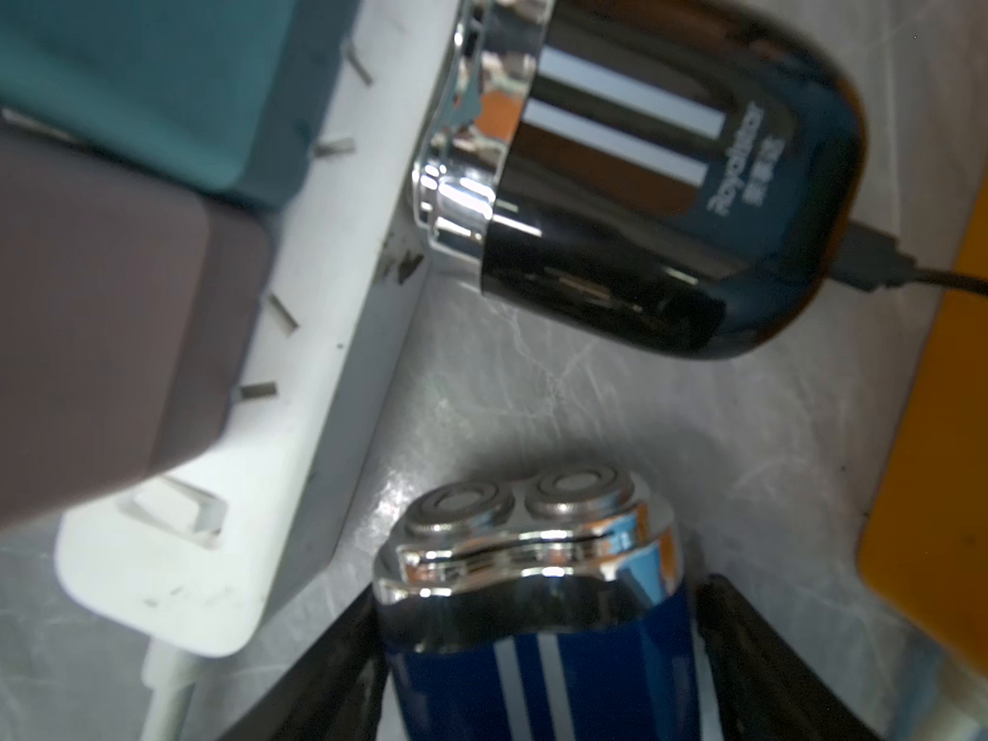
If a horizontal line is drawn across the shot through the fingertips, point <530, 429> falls above it.
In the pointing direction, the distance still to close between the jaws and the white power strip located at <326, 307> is 0.6 centimetres.
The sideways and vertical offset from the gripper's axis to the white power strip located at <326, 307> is 3.9 centimetres left and 6.3 centimetres up.
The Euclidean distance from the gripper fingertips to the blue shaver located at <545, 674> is 2.7 centimetres.
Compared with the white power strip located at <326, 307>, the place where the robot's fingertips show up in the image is lower.
